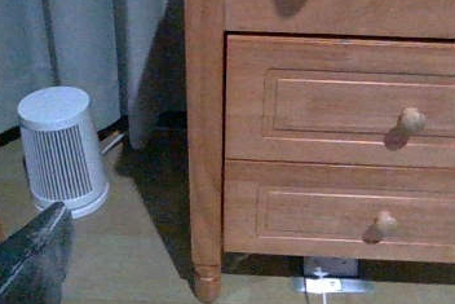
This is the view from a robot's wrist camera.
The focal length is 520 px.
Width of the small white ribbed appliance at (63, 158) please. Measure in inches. 4.6
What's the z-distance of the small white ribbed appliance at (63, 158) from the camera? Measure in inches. 32.7
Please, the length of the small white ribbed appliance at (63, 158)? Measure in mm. 218
